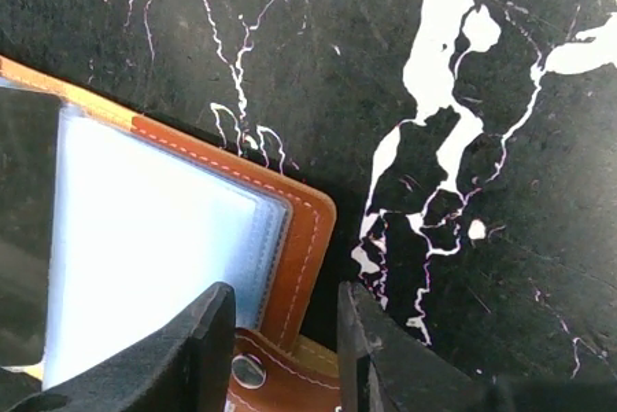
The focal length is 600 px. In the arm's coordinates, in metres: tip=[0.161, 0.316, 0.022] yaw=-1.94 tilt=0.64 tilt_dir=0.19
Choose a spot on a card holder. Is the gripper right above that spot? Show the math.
Card holder: pixel (289, 405)
Spot straight below the gripper: (282, 296)
Gap right in the image ≈ 0.004 m
Gap up in the image ≈ -0.025 m
Image right, in the arm's axes = (cos(yaw), sin(yaw)) = (cos(-1.94), sin(-1.94)) = (-0.361, -0.933)
Image up, in the arm's axes = (-sin(yaw), cos(yaw)) = (0.933, -0.361)
Move = gap right · image right + gap up · image up = 0.004 · (-0.361, -0.933) + (-0.025) · (0.933, -0.361) = (-0.025, 0.005) m
Target = tip + move = (0.161, 0.316) + (-0.025, 0.005) = (0.136, 0.321) m
Length of the move = √((-0.025)² + 0.005²) = 0.025 m
Lined up (within 0.02 m)? 0.025 ≥ 0.02, so no
